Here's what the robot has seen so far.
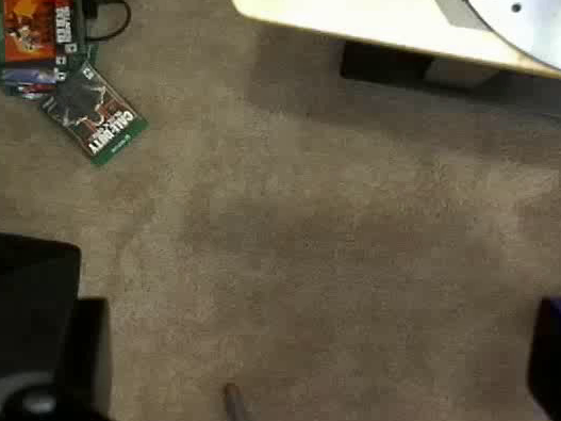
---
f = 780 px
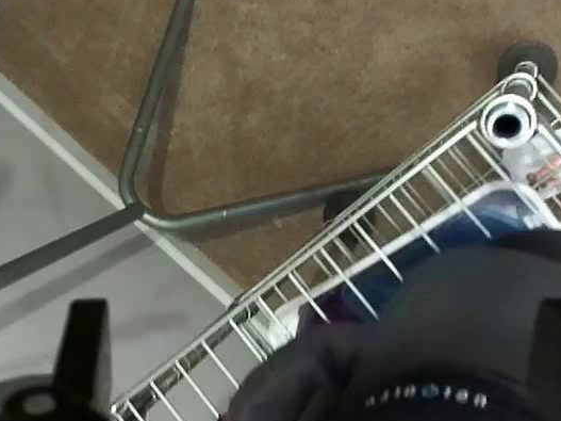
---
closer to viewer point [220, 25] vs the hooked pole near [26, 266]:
The hooked pole near [26, 266].
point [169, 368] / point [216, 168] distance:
1.1 meters.
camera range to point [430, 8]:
1.5 meters.
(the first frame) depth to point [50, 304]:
1.4 meters.
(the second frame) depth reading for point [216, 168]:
1.7 meters.
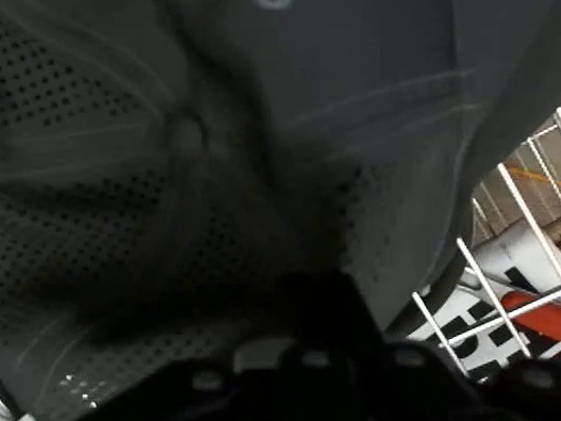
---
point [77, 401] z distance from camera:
0.2 meters.
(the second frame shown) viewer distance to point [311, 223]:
1.6 meters.
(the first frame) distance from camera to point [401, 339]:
1.5 meters.
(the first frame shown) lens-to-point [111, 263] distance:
1.6 meters.
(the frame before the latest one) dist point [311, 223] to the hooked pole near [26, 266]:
0.7 meters.
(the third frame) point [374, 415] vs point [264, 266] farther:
Point [264, 266].
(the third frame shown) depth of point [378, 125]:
0.2 meters.
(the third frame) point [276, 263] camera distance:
0.2 meters.
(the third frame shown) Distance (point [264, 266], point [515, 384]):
0.1 meters.
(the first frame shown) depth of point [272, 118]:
1.5 meters.
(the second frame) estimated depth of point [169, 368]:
0.6 meters.
